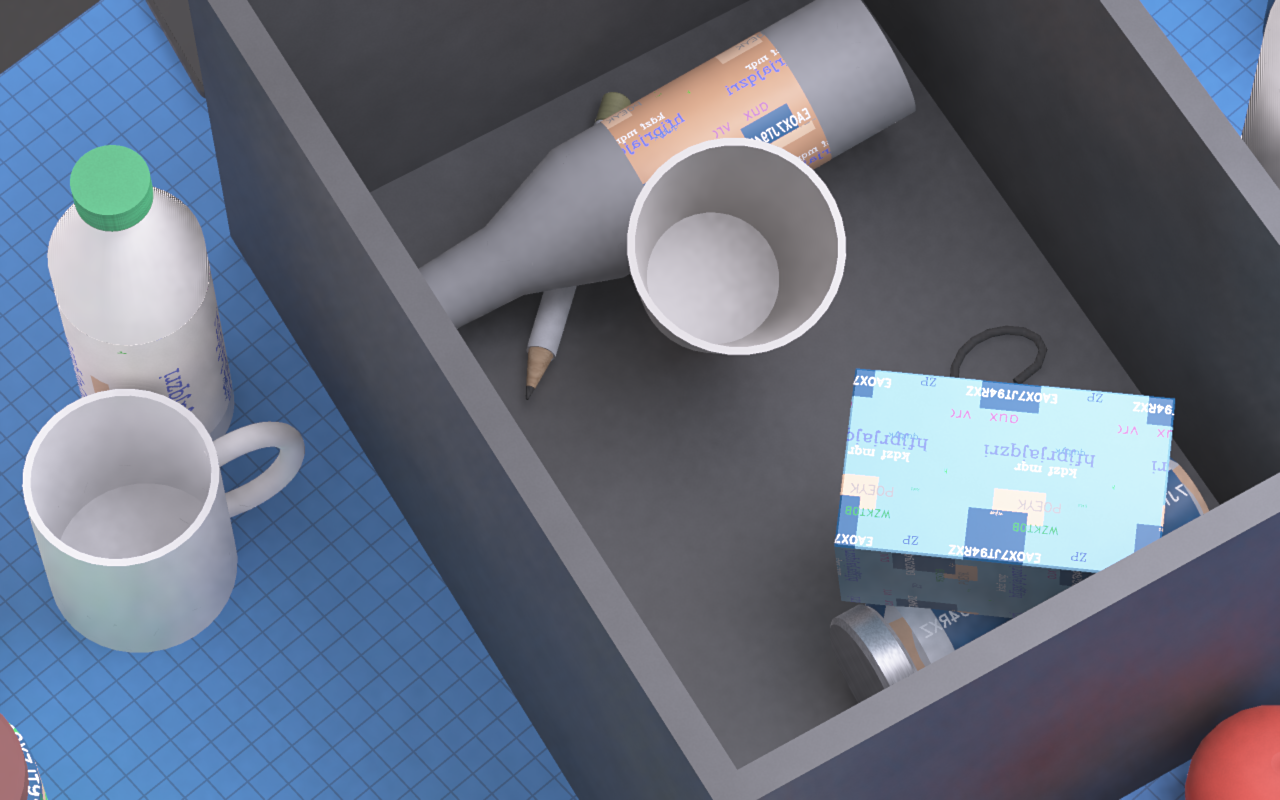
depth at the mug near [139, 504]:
1.86 metres
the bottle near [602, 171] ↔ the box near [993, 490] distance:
0.24 metres
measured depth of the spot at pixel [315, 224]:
1.73 metres
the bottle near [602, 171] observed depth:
1.85 metres
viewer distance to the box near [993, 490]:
1.71 metres
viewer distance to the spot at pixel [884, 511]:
1.71 metres
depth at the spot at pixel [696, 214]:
1.85 metres
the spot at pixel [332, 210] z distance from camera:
1.69 metres
